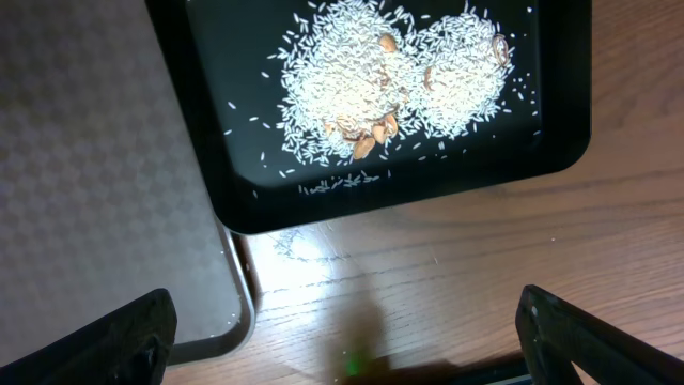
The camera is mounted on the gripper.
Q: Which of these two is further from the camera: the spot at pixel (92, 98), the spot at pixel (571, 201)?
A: the spot at pixel (571, 201)
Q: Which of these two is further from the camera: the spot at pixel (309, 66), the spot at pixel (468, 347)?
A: the spot at pixel (468, 347)
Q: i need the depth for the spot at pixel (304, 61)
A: 25 centimetres
